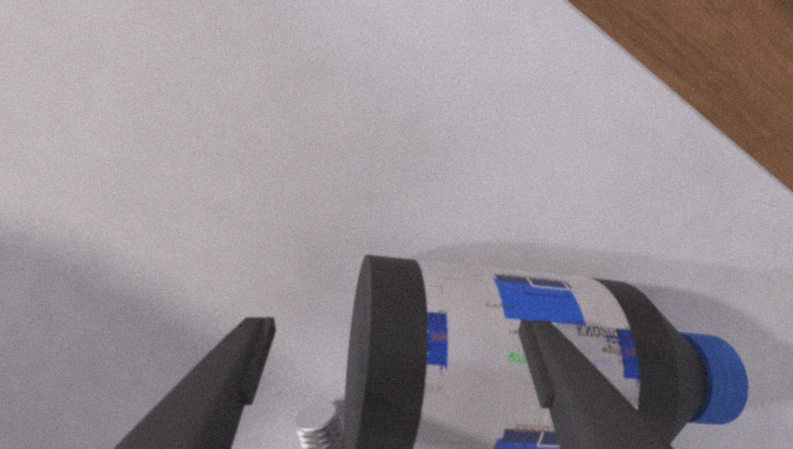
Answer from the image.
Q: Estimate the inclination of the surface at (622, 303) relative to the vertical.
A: around 22 deg
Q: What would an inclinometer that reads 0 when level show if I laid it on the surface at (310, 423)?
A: around 89 deg
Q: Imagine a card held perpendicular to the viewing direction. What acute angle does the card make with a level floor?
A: around 16 deg
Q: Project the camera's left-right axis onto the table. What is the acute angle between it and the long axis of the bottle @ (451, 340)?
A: around 9 deg
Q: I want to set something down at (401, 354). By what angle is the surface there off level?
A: around 27 deg
